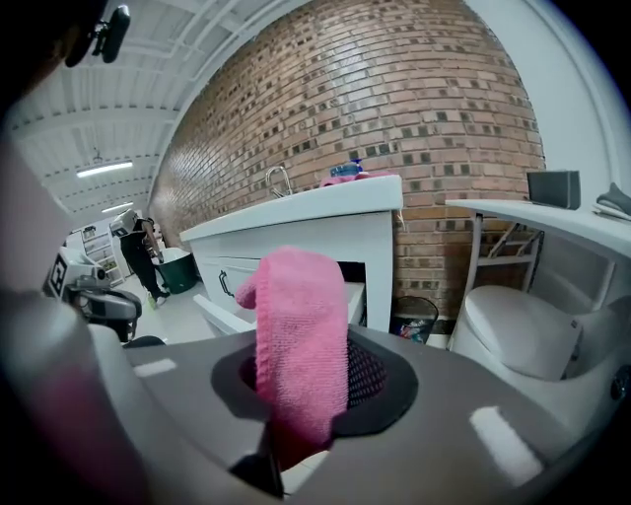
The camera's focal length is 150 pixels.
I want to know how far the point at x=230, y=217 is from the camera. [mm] 375 millimeters.
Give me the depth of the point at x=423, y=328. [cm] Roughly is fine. 61 centimeters.
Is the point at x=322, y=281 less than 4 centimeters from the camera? No.
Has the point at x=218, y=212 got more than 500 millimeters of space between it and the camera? Yes.
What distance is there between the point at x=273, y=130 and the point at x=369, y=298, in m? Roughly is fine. 1.04 meters.
